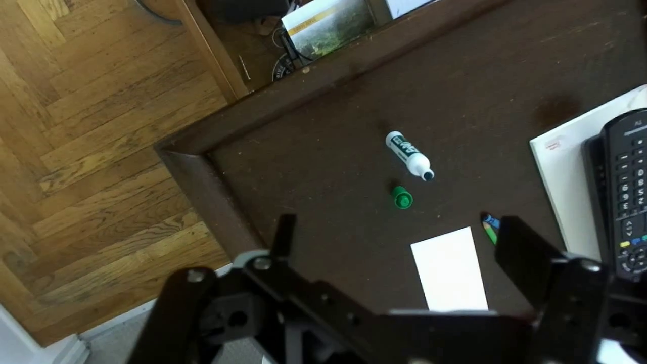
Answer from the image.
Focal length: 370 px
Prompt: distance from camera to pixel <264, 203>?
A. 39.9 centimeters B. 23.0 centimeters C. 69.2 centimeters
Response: A.

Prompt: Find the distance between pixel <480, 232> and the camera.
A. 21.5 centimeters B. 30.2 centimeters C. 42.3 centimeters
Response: C.

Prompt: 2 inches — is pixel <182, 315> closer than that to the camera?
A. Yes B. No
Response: B.

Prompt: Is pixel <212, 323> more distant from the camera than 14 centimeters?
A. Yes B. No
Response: B.

